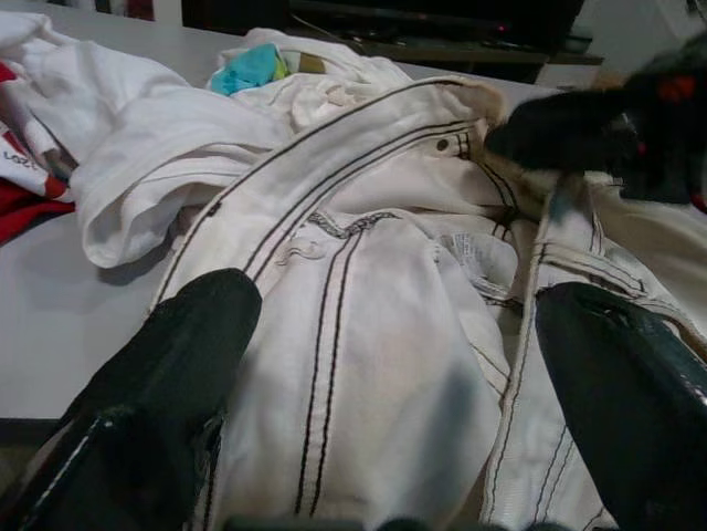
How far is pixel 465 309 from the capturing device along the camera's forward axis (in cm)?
16.6

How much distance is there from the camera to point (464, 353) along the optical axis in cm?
15.5

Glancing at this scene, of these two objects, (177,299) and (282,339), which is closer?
(177,299)

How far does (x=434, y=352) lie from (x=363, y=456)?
1.62 inches

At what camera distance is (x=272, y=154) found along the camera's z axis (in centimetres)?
22.5

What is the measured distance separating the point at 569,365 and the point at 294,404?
9.0 cm

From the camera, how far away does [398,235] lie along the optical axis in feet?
0.64

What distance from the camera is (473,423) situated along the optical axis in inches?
5.98

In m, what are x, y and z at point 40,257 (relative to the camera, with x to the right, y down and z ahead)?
(-0.160, -0.003, 0.220)

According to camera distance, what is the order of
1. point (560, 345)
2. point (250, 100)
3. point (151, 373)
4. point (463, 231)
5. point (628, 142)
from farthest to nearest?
point (250, 100)
point (463, 231)
point (628, 142)
point (560, 345)
point (151, 373)

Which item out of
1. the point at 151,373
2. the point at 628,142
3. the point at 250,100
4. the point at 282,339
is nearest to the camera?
the point at 151,373

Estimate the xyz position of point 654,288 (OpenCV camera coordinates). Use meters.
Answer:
(0.141, 0.012, 0.213)

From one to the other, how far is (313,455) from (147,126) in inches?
6.98

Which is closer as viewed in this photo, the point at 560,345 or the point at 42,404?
the point at 560,345

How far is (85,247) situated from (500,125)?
0.22m

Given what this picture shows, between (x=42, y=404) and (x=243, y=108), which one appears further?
(x=243, y=108)

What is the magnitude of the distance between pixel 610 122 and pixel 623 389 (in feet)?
0.55

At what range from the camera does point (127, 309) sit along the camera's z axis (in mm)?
201

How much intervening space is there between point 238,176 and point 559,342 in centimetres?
17.8

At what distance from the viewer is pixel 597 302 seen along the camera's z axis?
0.08m

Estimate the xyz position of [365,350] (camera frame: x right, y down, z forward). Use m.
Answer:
(0.002, 0.029, 0.152)

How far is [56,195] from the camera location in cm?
24.7

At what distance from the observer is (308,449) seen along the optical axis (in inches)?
5.70
